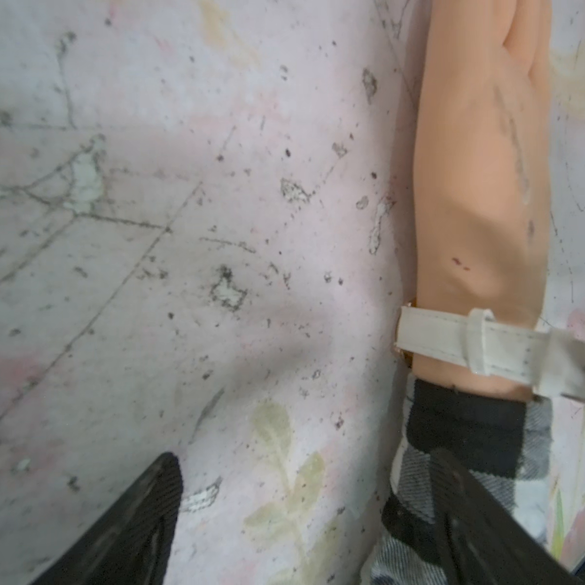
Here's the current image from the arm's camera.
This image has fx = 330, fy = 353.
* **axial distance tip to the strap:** 21 mm
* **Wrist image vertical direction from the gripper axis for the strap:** up
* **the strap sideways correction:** right by 73 mm
